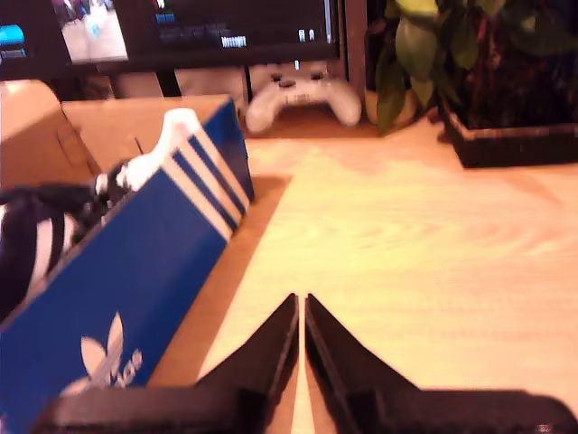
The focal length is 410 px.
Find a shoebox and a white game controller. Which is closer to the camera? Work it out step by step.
Shoebox: pixel (109, 311), depth ≈ 23.4 cm
White game controller: pixel (280, 94), depth ≈ 56.9 cm
Depths: 23.4 < 56.9
Closer: shoebox
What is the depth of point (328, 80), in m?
0.563
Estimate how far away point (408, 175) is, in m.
0.435
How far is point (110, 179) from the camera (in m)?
0.311
